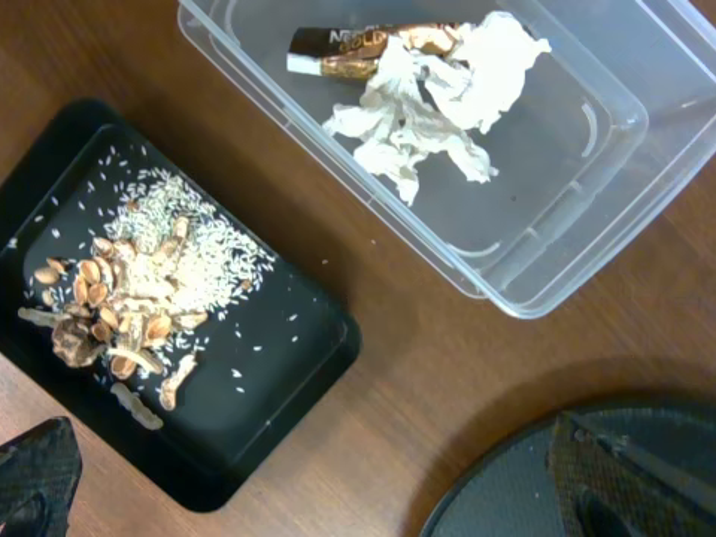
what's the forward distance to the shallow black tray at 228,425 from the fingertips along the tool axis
Approximately 8.6 in.
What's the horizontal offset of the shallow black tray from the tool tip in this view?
Left 2.8 in.
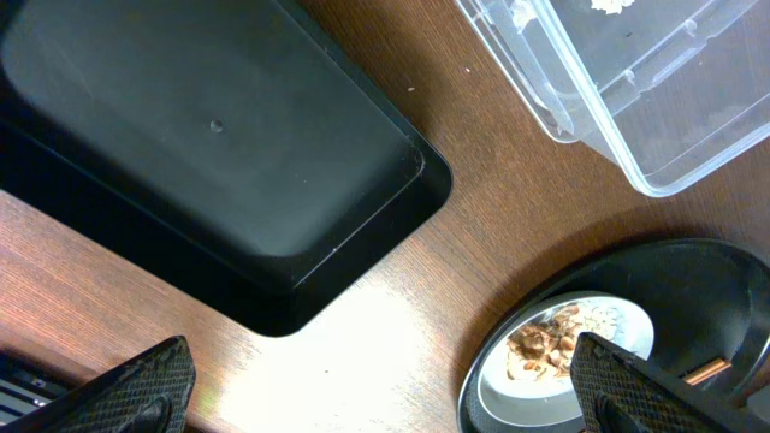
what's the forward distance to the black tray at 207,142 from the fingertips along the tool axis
Approximately 7.1 in.
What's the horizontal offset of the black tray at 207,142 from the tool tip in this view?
Left 4.6 in.
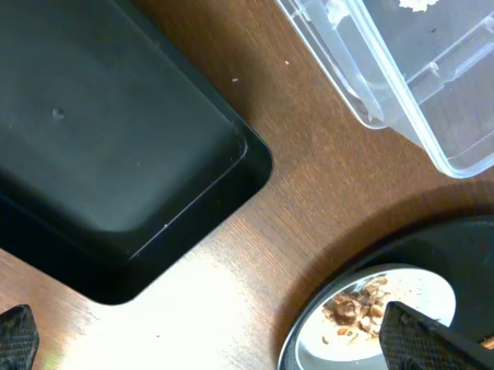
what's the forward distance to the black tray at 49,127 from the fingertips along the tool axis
Approximately 7.4 in.
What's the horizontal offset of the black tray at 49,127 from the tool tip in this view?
Left 4.7 in.
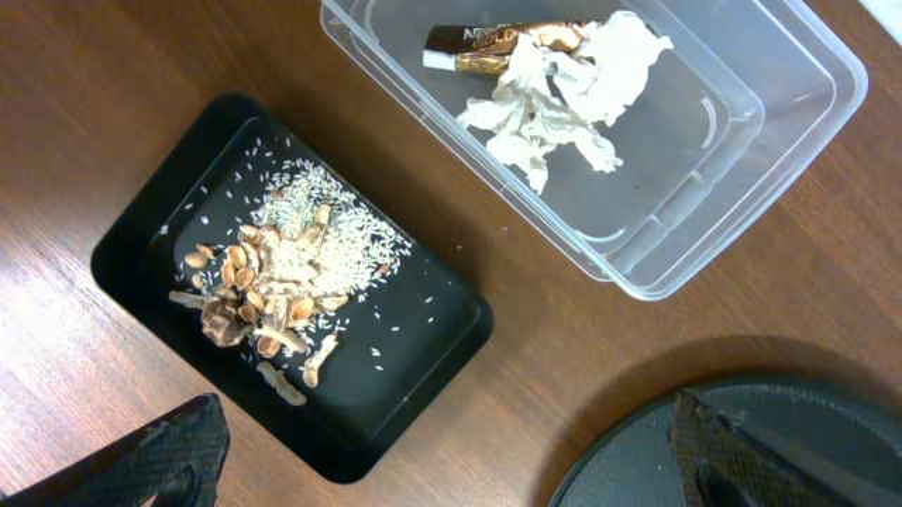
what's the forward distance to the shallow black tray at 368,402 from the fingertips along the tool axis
Approximately 8.6 in.
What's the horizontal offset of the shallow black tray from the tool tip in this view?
Left 2.8 in.
